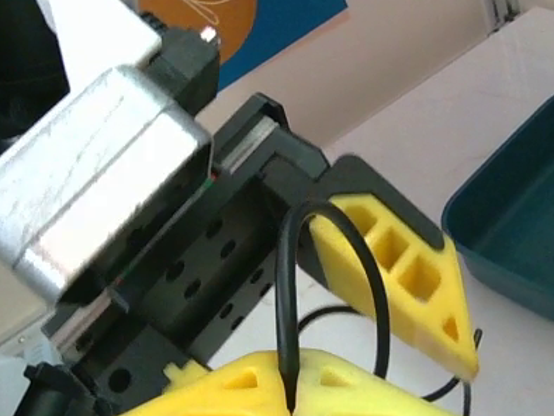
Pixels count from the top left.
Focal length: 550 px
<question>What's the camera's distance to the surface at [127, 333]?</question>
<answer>About 6.0 inches.</answer>
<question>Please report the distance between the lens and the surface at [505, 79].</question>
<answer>It's 27.5 inches away.</answer>
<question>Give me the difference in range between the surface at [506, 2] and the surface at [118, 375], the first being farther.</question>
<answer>26.5 inches more distance.</answer>
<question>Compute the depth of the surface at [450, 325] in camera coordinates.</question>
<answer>Depth: 6.1 inches.</answer>
